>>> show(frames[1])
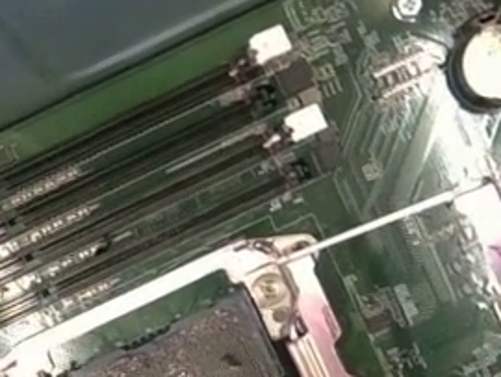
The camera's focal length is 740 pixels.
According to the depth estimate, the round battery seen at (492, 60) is 19.8 centimeters from the camera.
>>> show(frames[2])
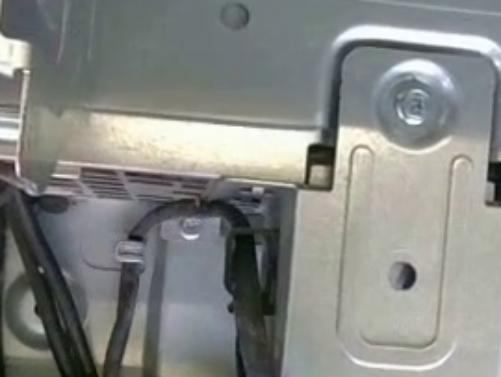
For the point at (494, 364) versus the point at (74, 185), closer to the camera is the point at (494, 364).
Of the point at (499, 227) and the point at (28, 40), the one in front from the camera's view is the point at (28, 40).
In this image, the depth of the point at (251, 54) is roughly 16.1 centimeters.
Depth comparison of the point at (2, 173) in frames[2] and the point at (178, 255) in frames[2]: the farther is the point at (178, 255) in frames[2].
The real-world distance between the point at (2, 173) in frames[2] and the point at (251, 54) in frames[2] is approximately 6.6 centimeters.
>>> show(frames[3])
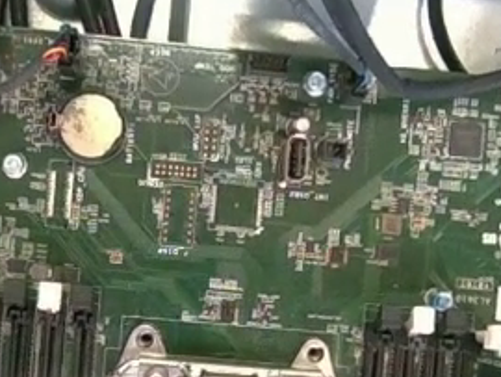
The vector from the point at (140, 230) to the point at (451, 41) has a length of 12.6 centimeters.
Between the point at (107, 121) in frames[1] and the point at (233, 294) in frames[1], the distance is 5.6 centimeters.
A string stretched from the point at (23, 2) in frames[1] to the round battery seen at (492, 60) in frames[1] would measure 12.1 centimeters.
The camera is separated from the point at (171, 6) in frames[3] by 26.1 centimeters.
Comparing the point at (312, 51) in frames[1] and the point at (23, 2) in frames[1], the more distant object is the point at (312, 51) in frames[1].
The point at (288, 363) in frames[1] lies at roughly 19.1 centimeters from the camera.
